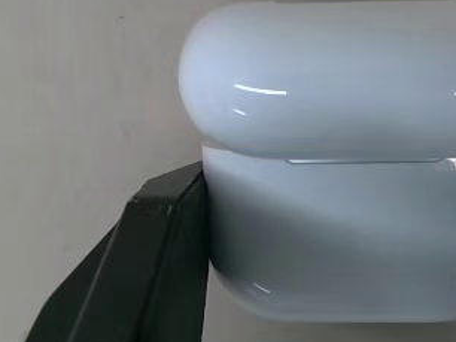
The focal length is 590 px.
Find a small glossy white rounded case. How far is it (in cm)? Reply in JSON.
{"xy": [365, 126], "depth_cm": 7.8}
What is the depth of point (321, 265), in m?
0.087
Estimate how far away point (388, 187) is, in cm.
8.3
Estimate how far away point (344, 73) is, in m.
0.076
